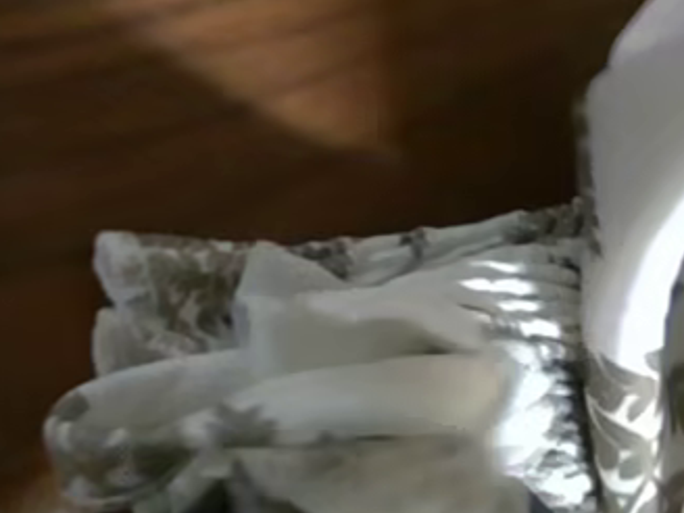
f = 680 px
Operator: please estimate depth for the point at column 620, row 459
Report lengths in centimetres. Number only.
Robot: 10.4
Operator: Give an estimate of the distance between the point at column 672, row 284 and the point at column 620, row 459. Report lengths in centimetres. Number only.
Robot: 3.1
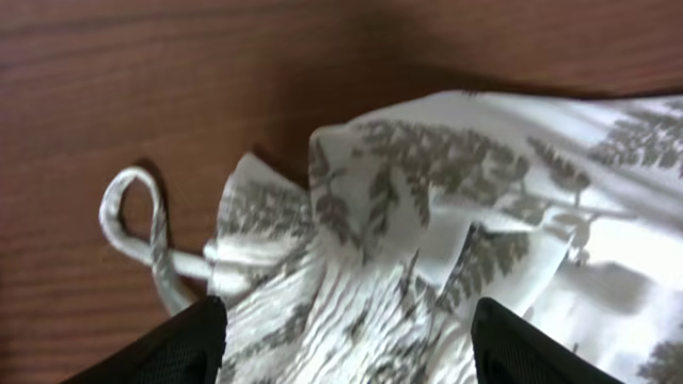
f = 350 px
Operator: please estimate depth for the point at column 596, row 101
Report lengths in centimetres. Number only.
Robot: 17.0
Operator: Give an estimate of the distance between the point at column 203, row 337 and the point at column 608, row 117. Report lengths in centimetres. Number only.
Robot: 19.1
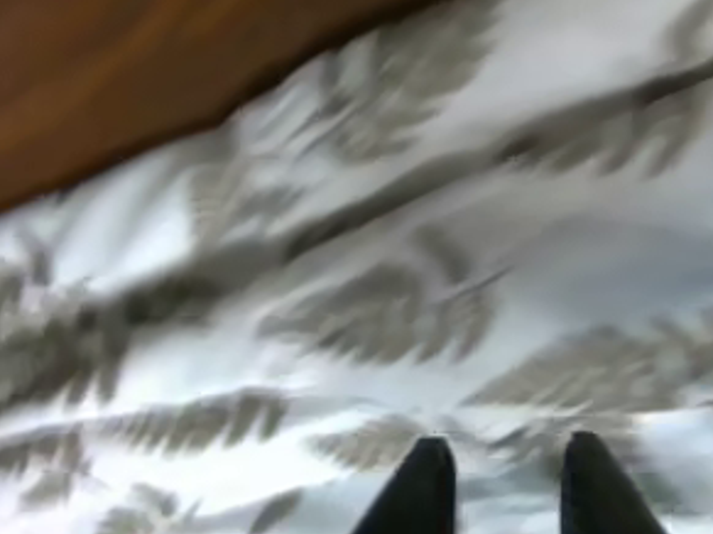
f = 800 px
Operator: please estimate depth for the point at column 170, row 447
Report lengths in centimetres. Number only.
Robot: 35.4
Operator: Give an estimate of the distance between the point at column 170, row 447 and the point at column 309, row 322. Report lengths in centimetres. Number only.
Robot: 9.0
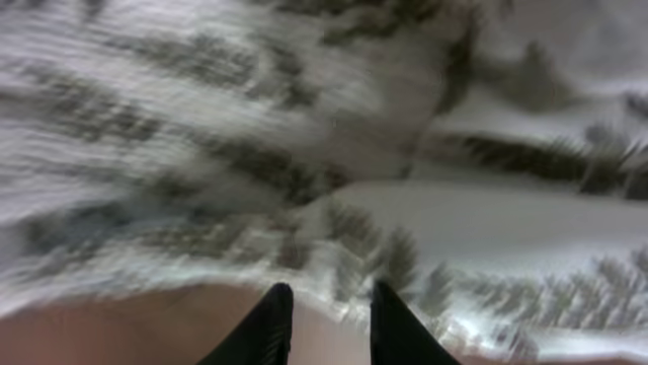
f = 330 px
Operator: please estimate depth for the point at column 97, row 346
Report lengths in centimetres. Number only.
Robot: 22.4
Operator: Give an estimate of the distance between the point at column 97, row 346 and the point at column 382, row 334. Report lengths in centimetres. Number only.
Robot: 23.9
